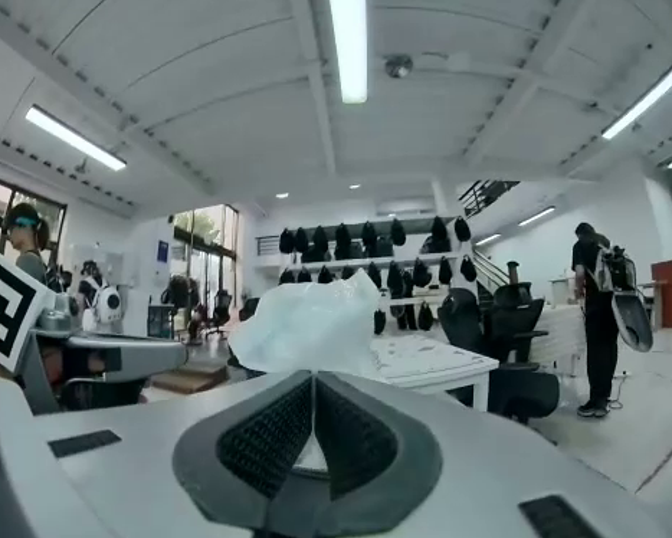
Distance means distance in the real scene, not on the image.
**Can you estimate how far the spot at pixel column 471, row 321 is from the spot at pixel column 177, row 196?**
approximately 443 cm

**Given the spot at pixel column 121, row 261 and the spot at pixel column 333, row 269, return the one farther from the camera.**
the spot at pixel column 121, row 261

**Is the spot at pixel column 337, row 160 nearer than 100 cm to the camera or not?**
no

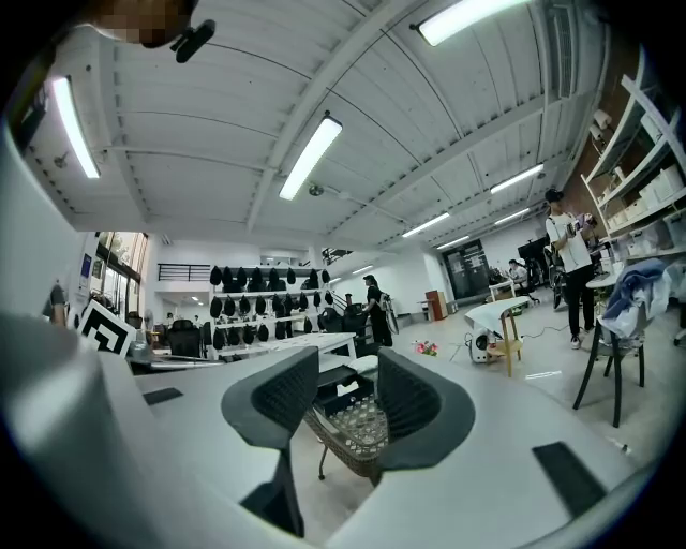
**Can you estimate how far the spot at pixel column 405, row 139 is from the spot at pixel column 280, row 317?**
approximately 311 cm

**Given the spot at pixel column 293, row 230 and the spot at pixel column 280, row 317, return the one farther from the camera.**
the spot at pixel column 293, row 230

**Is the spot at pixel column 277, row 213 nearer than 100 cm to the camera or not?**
no

